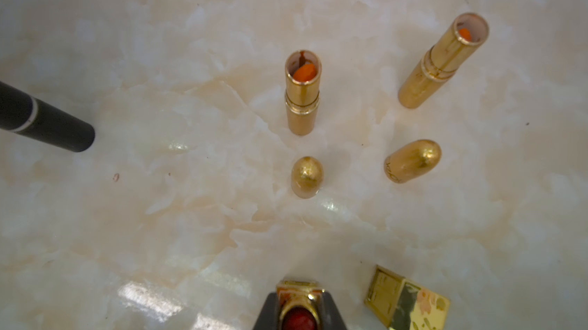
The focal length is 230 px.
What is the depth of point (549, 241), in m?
0.147
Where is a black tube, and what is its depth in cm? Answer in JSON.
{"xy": [65, 134], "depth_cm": 14.0}
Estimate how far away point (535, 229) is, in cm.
14.8
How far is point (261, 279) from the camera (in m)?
0.142
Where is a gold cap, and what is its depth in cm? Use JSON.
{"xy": [416, 157], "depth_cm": 12.3}
